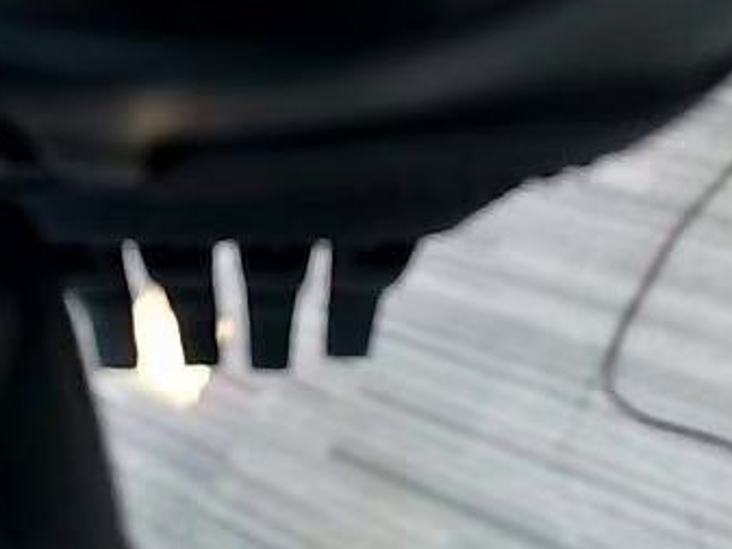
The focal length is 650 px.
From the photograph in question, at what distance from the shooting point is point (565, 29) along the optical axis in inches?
2.52

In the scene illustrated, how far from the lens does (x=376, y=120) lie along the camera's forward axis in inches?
2.53

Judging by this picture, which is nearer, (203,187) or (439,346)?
(203,187)

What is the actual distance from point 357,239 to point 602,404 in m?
0.601

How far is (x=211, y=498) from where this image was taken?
1.986ft

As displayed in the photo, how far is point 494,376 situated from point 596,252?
0.524 feet

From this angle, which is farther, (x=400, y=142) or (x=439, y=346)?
(x=439, y=346)

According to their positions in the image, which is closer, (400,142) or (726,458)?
(400,142)

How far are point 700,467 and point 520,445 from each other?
14.5cm

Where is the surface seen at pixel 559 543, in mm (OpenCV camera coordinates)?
(167, 234, 573)

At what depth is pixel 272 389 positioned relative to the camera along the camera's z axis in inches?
25.79

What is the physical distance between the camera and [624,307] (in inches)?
26.19

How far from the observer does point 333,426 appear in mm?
632

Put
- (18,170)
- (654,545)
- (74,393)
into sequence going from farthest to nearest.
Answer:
(654,545) > (74,393) > (18,170)

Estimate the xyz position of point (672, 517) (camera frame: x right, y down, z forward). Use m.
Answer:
(0.258, 0.208, 0.579)

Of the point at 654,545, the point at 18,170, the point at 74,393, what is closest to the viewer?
the point at 18,170

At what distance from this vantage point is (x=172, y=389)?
666 mm

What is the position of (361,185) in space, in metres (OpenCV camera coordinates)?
(-0.001, -0.009, 0.070)

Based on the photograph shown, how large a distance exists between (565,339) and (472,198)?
2.000 ft

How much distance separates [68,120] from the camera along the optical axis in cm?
5.5

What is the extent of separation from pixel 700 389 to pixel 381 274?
1.965 ft

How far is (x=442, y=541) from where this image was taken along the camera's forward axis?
57.7cm
